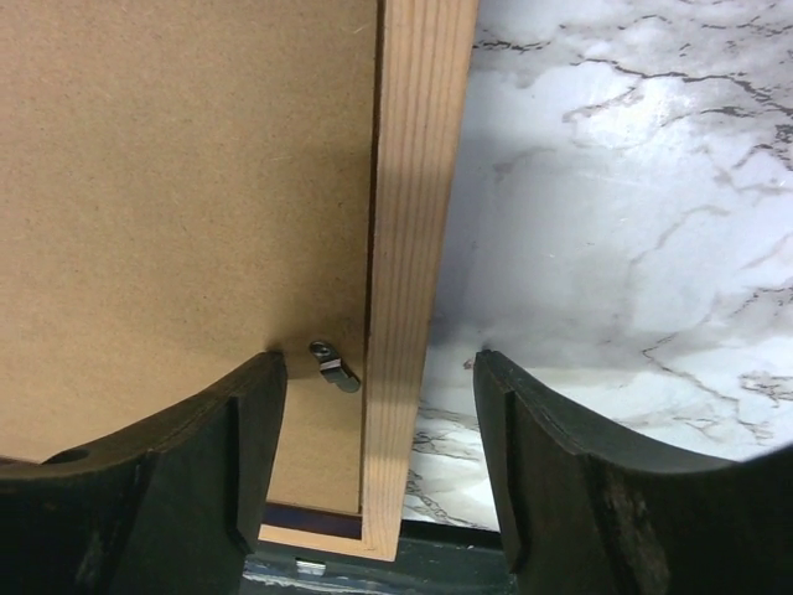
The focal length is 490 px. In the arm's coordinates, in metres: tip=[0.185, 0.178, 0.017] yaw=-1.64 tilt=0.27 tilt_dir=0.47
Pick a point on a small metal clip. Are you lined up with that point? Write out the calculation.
Small metal clip: pixel (335, 368)
Going straight down, the gripper lands at: (379, 364)
Error right in the image: about -0.014 m
Error up in the image: about -0.001 m
Image right, in the arm's axes = (cos(yaw), sin(yaw)) = (cos(-1.64), sin(-1.64)) = (-0.069, -0.998)
Image up, in the arm's axes = (-sin(yaw), cos(yaw)) = (0.998, -0.069)
Move = error right * image right + error up * image up = -0.014 * (-0.069, -0.998) + (-0.001) * (0.998, -0.069) = (0.000, 0.014) m
New position = tip + move = (0.185, 0.178) + (0.000, 0.014) = (0.185, 0.192) m
Distance to move = sqrt(0.000^2 + 0.014^2) = 0.014 m
Lined up (within 0.02 m)? 0.014 < 0.02, so yes
